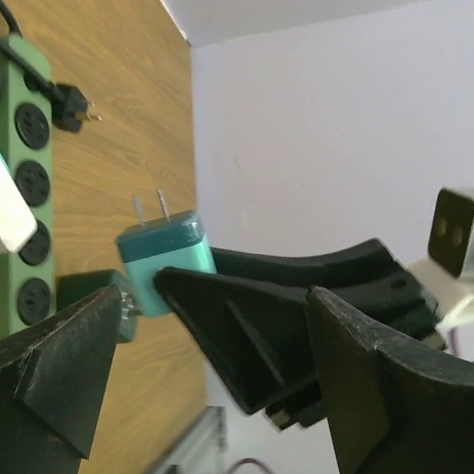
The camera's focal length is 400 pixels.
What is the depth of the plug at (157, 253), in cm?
19.8
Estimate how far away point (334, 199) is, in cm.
74.8
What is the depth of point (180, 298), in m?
0.195
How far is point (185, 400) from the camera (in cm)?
65.6
